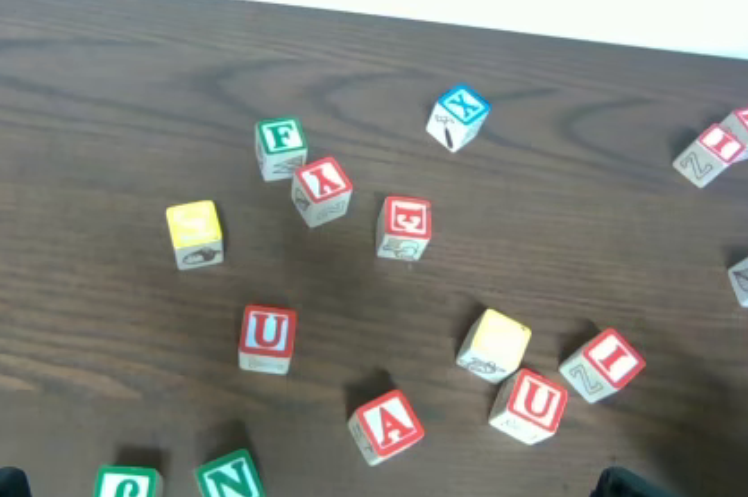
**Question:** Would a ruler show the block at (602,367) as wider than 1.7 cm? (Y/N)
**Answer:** Y.

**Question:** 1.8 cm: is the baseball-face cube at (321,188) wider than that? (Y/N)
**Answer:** Y.

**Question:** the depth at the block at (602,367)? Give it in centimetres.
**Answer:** About 34.6 cm.

